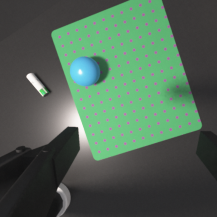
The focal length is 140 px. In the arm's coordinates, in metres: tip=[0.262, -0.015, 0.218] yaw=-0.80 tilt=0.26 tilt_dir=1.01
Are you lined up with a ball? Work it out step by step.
Ball: pixel (85, 71)
Going straight down, the gripper lands at: (136, 114)
Offset right in the image ≈ -0.111 m
Offset up in the image ≈ 0.092 m
Image right, in the arm's axes = (cos(yaw), sin(yaw)) = (cos(-0.80), sin(-0.80)) = (0.697, -0.717)
Image up, in the arm's axes = (-sin(yaw), cos(yaw)) = (0.717, 0.697)
Move = offset right · image right + offset up · image up = -0.111 · (0.697, -0.717) + 0.092 · (0.717, 0.697) = (-0.011, 0.144) m
New position = tip + move = (0.262, -0.015) + (-0.011, 0.144) = (0.251, 0.129) m
Distance to move = √((-0.011)² + 0.144²) = 0.144 m
Lined up (within 0.02 m)? 0.144 ≥ 0.02, so no
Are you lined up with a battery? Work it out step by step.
Battery: pixel (38, 84)
Going straight down, the gripper lands at: (136, 114)
Offset right in the image ≈ -0.248 m
Offset up in the image ≈ 0.067 m
Image right, in the arm's axes = (cos(yaw), sin(yaw)) = (cos(-0.80), sin(-0.80)) = (0.697, -0.717)
Image up, in the arm's axes = (-sin(yaw), cos(yaw)) = (0.717, 0.697)
Move = offset right · image right + offset up · image up = -0.248 · (0.697, -0.717) + 0.067 · (0.717, 0.697) = (-0.125, 0.225) m
New position = tip + move = (0.262, -0.015) + (-0.125, 0.225) = (0.137, 0.210) m
Distance to move = √((-0.125)² + 0.225²) = 0.257 m
Lined up (within 0.02 m)? 0.257 ≥ 0.02, so no
